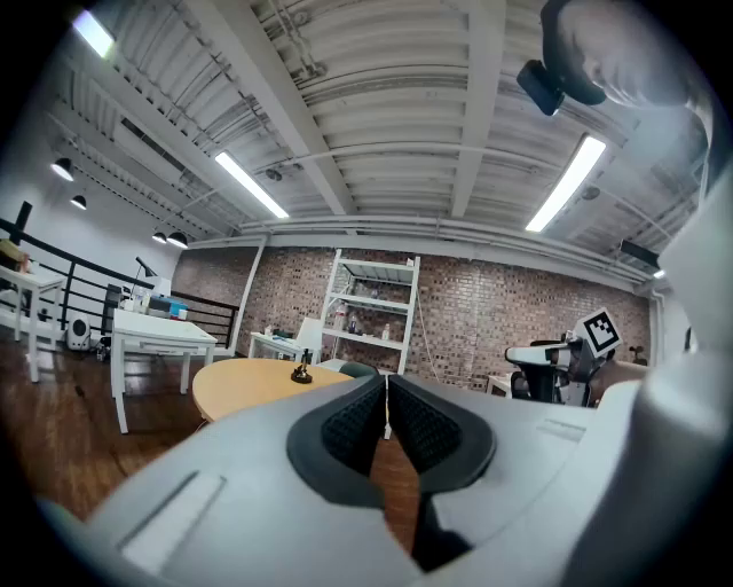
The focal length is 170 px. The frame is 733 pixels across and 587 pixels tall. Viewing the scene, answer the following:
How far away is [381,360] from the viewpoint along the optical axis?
97.74 inches

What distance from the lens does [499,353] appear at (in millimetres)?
2151

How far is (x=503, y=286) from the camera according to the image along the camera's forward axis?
2360mm

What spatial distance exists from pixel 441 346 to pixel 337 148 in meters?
3.010

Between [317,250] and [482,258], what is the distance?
293.1cm

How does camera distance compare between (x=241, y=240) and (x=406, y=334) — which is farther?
(x=241, y=240)

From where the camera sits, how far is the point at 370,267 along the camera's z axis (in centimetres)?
228.4

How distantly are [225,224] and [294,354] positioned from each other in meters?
4.590

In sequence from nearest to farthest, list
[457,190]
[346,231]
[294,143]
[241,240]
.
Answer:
[294,143], [457,190], [346,231], [241,240]

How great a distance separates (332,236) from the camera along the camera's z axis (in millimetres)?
3199

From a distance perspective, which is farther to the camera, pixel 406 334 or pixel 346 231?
pixel 346 231

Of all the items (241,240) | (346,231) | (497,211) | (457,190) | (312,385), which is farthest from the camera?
(241,240)

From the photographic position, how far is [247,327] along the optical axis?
124.35 inches

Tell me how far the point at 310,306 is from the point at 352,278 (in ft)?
2.946

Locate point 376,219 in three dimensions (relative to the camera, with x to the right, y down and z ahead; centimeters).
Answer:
(6.9, -106.6, 243.3)

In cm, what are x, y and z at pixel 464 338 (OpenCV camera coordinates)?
(135.5, 68.1, 231.7)

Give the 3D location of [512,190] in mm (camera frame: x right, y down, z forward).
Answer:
(1884, -1356, 1742)

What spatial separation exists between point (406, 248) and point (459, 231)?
89.6 centimetres

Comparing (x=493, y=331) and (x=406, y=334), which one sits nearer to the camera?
(x=406, y=334)

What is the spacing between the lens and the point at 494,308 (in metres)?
2.320

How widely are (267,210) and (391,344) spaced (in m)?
3.705

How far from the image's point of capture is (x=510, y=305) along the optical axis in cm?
227.3

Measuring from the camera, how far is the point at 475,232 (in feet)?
7.331
